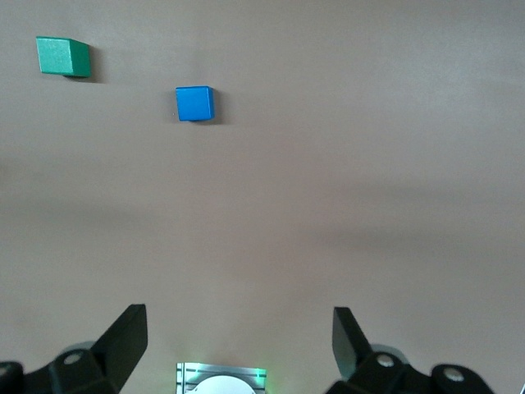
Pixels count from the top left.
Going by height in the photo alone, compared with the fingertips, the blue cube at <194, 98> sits higher.
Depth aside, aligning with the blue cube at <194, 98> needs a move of 93 millimeters left and 173 millimeters up.
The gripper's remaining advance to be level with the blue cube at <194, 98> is 341 millimeters.
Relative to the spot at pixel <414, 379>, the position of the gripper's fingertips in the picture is higher.
